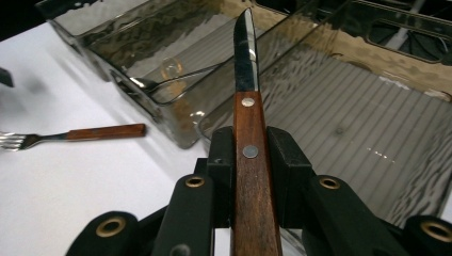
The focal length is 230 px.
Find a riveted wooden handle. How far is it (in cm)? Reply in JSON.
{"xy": [129, 130], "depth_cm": 27.5}
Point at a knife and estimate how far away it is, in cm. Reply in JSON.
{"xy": [255, 237], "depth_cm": 6.4}
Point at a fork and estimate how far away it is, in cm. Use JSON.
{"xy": [14, 141], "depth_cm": 29.5}
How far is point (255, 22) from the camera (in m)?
0.400
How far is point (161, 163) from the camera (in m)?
0.253
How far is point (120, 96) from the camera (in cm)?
32.5
